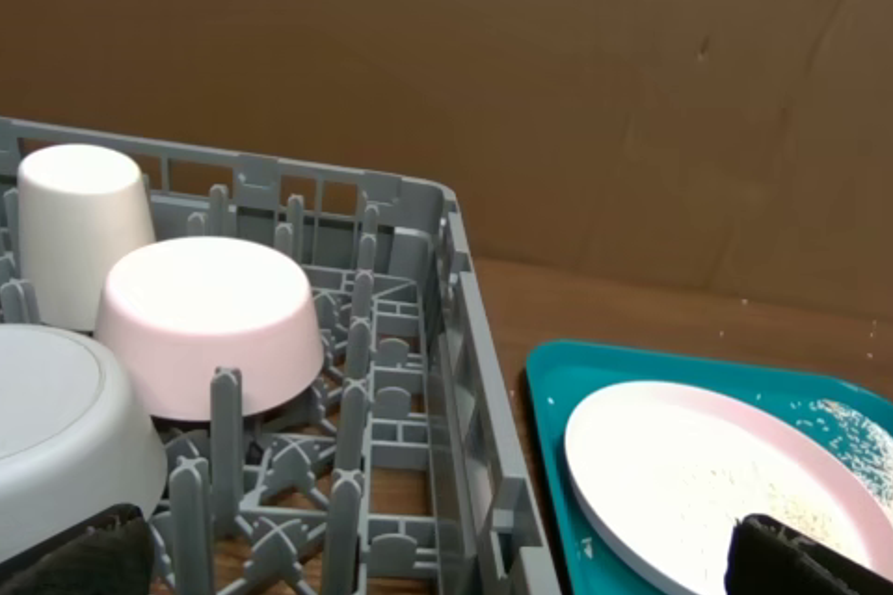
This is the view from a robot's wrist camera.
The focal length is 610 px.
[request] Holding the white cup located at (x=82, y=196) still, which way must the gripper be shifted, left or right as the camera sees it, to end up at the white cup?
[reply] Left.
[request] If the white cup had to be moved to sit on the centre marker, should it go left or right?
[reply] Right.
